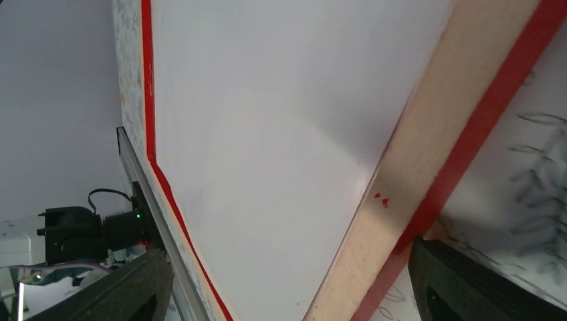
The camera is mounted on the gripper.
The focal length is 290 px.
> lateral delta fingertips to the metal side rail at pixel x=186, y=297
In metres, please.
0.141m to the left.
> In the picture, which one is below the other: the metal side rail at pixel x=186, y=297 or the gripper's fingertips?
The metal side rail at pixel x=186, y=297.
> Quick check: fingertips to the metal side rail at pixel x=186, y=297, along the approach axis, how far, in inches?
7.7in.
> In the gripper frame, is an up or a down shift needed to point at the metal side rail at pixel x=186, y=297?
Down.
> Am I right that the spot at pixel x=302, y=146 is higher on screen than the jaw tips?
Yes.
